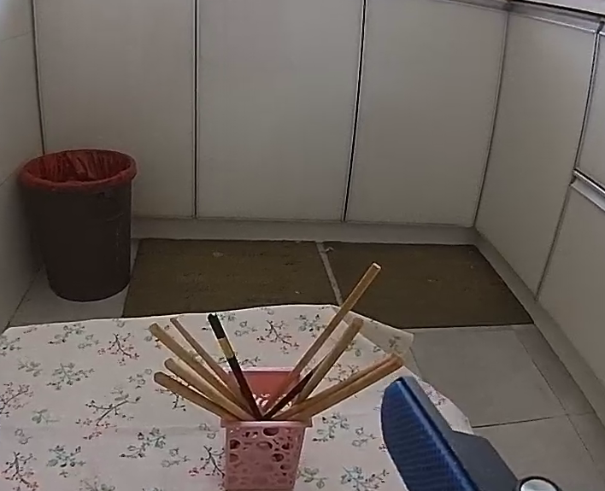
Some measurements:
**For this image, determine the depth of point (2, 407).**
19.9 inches.

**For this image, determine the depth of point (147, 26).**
44.2 inches.

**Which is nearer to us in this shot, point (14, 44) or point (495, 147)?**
Point (14, 44).

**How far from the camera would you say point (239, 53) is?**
46.8 inches.

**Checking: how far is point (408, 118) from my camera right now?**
52.2 inches.

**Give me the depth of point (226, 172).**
52.4 inches.

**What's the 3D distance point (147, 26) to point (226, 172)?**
16.5 inches.

